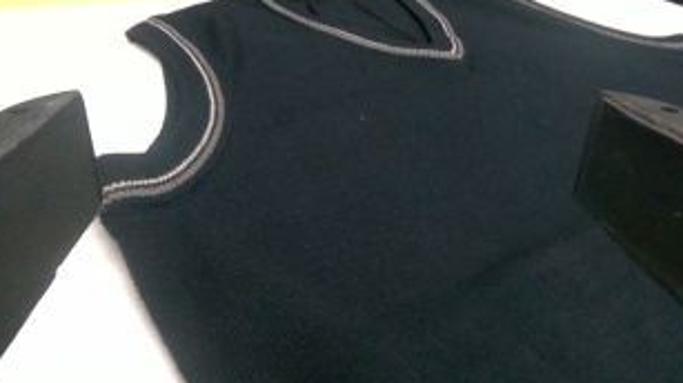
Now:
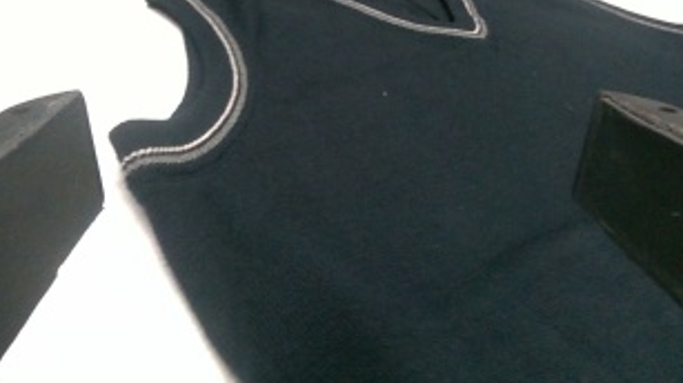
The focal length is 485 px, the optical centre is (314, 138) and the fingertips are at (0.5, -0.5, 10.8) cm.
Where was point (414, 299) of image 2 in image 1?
[390, 323]
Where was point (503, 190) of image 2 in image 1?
[481, 208]
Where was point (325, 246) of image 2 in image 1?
[299, 272]
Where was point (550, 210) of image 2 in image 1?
[528, 227]
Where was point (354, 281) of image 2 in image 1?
[328, 308]
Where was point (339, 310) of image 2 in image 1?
[311, 338]
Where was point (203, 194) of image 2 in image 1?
[177, 226]
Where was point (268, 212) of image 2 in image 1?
[242, 241]
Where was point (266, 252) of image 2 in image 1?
[239, 281]
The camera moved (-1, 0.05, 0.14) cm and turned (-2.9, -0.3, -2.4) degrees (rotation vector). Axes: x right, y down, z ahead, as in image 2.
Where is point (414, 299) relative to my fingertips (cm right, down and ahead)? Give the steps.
Same point in image 1: (390, 323)
Lens distortion: small
Without the rotation = (390, 323) rotated by (2.9, 0.3, 2.4) degrees = (384, 299)
Disparity in x = 384 - 414 = -30 px
Pixels from centre = 384 - 314 = 70 px
Depth = (focal length * move right - pixels from centre * move ahead) / disparity = (485 * (-1) - 70 * 0.14) / (-30) = (-485 - 9.8) / (-30) = -494.8 / (-30) = 16.5 cm
Right of the camera = (x - centre x) * depth / focal length = (414 - 314) * 16.5 / 485 = 3.4 cm
Down from the camera = (y - centre y) * depth / focal length = (299 - 138) * 16.5 / 485 = 5.5 cm
From the fingertips = (right, down, depth) - fingertips = (3.4, 5.5, 16.5) - (0.5, -0.5, 10.8) = (2.9, 6.0, 5.7) cm
Between the fingers? no
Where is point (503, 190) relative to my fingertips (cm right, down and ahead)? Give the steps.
Same point in image 1: (481, 208)
Lens distortion: small
Without the rotation = (481, 208) rotated by (2.9, 0.3, 2.4) degrees = (480, 190)
Disparity in x = 480 - 503 = -23 px
Pixels from centre = 480 - 314 = 166 px
Depth = (focal length * move right - pixels from centre * move ahead) / disparity = (485 * (-1) - 166 * 0.14) / (-23) = (-485 - 23.24) / (-23) = -508.24 / (-23) = 22.1 cm
Right of the camera = (x - centre x) * depth / focal length = (503 - 314) * 22.1 / 485 = 8.6 cm
Down from the camera = (y - centre y) * depth / focal length = (190 - 138) * 22.1 / 485 = 2.4 cm
From the fingertips = (right, down, depth) - fingertips = (8.6, 2.4, 22.1) - (0.5, -0.5, 10.8) = (8.1, 2.9, 11.3) cm
Between the fingers? no
